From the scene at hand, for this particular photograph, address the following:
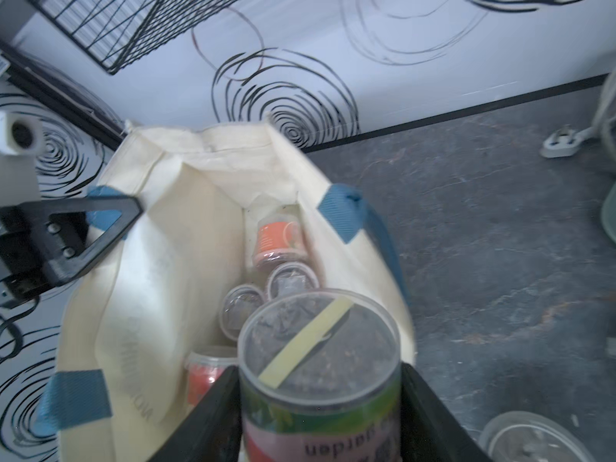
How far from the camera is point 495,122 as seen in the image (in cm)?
38.2

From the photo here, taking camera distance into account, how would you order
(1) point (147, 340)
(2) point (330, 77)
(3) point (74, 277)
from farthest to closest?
(2) point (330, 77) > (1) point (147, 340) > (3) point (74, 277)

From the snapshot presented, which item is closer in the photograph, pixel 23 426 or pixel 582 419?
pixel 582 419

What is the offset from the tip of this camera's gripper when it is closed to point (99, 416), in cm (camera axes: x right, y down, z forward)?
(-16.6, 8.5, 11.3)

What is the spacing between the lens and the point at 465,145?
392 mm

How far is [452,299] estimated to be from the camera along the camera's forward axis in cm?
31.8

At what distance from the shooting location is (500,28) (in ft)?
1.12

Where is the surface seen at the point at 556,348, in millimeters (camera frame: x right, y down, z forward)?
(257, 113, 256)

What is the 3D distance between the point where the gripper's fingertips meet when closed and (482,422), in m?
0.28

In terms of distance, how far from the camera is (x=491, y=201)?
1.122 ft

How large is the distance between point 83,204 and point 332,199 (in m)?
0.21

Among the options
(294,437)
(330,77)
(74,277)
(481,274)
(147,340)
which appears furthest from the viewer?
(330,77)

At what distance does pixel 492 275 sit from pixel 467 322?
63 millimetres

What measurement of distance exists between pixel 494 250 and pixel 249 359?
1.145 ft

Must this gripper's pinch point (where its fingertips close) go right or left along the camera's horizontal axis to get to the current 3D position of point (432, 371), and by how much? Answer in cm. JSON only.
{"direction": "right", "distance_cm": 14.2}

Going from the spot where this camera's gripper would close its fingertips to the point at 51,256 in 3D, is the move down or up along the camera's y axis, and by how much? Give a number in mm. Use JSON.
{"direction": "up", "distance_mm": 30}

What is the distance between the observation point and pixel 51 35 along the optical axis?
19.24 inches

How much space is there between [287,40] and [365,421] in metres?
0.48

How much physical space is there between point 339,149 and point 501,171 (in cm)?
27.5

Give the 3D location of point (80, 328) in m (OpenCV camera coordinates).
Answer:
(-0.190, 0.076, 0.225)

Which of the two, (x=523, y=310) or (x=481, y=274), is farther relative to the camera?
(x=481, y=274)

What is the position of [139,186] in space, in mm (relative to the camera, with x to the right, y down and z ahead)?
(-155, -38, 244)

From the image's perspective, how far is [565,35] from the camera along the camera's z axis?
1.082 feet

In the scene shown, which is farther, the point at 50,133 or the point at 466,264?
the point at 50,133

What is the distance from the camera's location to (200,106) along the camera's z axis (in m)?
0.57

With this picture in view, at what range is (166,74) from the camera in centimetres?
51.7

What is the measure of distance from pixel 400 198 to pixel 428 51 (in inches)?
8.27
